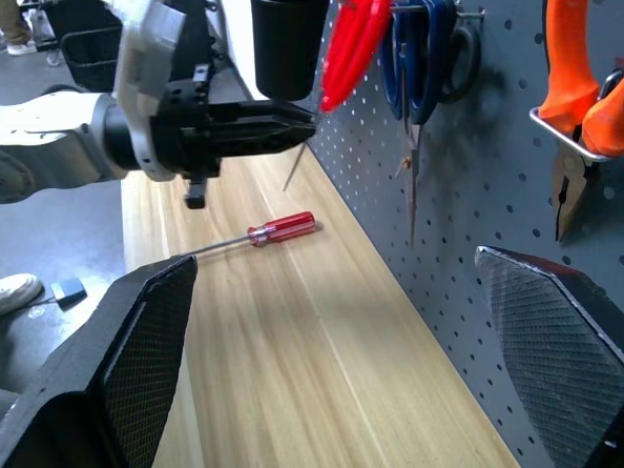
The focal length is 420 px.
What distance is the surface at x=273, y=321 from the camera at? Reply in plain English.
About 415 mm from the camera.
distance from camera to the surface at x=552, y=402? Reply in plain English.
Roughly 76 mm.
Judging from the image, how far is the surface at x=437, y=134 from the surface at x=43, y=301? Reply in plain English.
Just about 1397 mm.
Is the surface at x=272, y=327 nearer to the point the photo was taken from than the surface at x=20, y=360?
yes
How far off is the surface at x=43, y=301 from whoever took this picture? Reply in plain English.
It's 1288 mm away.
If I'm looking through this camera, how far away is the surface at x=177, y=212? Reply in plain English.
That's 540 mm.
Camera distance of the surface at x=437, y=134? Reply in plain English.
The depth is 307 mm.
